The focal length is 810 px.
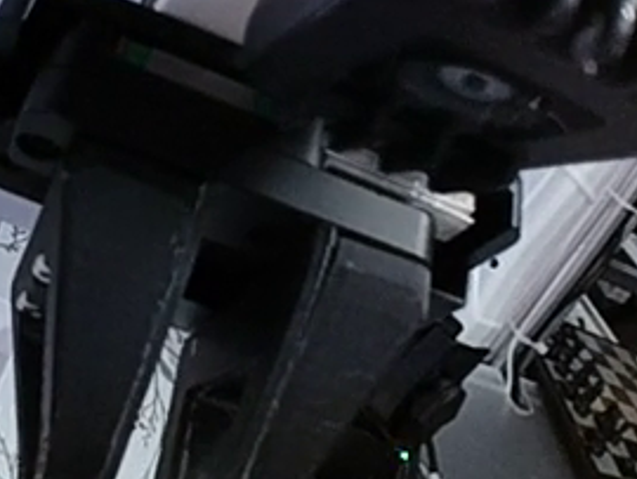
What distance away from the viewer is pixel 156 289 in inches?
4.54

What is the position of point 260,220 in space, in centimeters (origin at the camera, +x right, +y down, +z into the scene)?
(-0.9, -0.3, 12.7)

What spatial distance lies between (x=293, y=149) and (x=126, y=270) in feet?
0.110

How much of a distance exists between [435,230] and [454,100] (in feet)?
0.191

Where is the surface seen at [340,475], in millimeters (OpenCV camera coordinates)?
(18, 145, 487)

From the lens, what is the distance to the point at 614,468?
69.0 centimetres

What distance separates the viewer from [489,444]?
25.71 inches

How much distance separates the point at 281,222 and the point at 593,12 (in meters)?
0.076

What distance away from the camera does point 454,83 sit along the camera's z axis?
3.04 inches

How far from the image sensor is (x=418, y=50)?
7.1cm

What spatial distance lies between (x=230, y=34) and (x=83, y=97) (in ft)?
0.102

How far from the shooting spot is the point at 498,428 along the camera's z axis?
0.684 m

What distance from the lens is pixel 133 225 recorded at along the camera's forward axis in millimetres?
115

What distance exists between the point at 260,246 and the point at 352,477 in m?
0.390

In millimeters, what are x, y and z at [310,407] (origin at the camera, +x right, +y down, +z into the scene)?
(-1, 26, 122)

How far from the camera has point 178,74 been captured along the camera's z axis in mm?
124

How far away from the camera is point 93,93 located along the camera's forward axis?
0.117 metres
